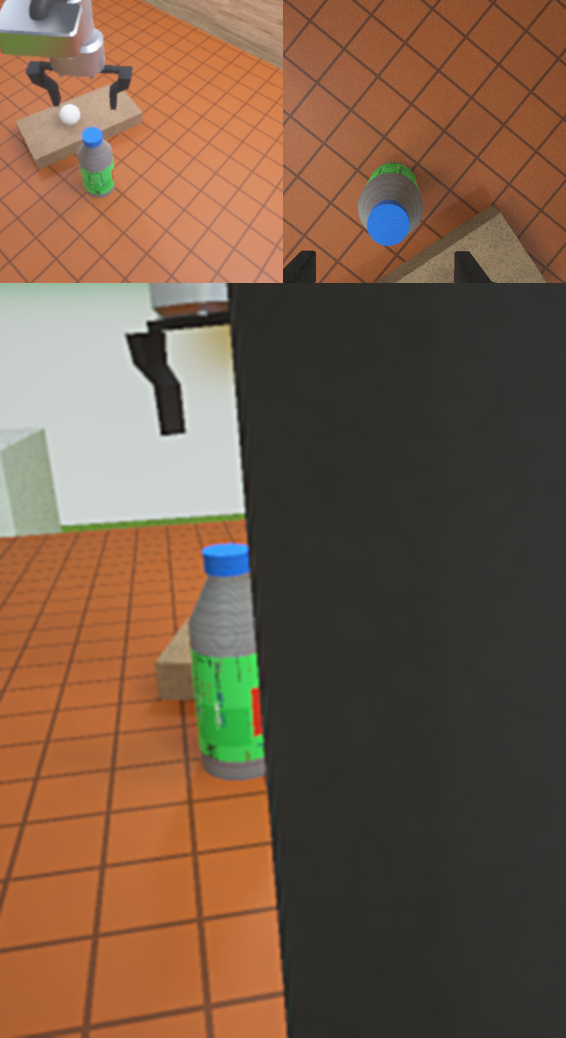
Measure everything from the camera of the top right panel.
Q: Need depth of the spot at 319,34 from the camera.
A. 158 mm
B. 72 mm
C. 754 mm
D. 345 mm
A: D.
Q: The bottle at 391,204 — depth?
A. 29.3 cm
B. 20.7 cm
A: B.
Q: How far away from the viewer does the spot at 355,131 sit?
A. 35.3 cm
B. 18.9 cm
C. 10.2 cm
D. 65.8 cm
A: A.
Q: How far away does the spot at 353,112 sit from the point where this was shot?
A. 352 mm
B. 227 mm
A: A.
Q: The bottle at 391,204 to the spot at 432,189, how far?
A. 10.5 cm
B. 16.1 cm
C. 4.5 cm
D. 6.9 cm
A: B.
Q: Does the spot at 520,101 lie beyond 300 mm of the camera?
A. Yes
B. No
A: A.
